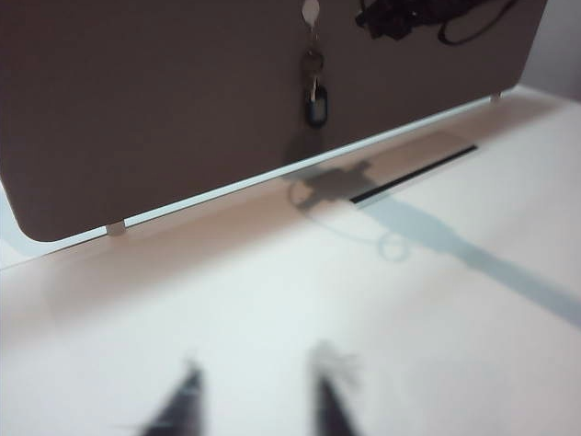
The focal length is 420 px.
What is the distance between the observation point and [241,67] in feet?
1.795

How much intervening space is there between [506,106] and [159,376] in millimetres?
1053

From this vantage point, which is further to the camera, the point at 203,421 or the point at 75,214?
the point at 75,214

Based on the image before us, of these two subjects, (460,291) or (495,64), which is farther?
(495,64)

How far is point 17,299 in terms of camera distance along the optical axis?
456 mm

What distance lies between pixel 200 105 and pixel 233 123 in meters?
0.060

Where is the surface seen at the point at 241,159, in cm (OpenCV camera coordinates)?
(-7.3, -8.7, 62.5)

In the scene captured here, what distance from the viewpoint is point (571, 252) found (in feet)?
1.892

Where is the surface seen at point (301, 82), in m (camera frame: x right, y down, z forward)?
(0.016, -0.203, 0.626)

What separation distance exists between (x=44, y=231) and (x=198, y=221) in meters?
0.184

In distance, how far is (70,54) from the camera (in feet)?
1.358

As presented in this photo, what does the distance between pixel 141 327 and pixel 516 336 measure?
0.398 metres

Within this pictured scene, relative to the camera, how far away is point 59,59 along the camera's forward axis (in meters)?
0.410

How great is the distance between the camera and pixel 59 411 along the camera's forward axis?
14.05 inches

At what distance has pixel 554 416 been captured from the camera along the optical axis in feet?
1.227

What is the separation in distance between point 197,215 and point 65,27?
0.281 meters

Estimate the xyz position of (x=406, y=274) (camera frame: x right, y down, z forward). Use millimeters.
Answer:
(146, 71, 521)

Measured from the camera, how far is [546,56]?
1.254 metres

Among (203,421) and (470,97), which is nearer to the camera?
(203,421)

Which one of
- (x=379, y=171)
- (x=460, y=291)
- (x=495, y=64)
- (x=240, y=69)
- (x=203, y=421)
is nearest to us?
(x=203, y=421)

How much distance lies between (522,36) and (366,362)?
37.28 inches

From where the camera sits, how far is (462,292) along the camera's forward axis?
0.501 m

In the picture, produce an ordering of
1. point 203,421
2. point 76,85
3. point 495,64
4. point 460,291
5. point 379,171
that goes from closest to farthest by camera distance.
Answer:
point 203,421, point 76,85, point 460,291, point 379,171, point 495,64
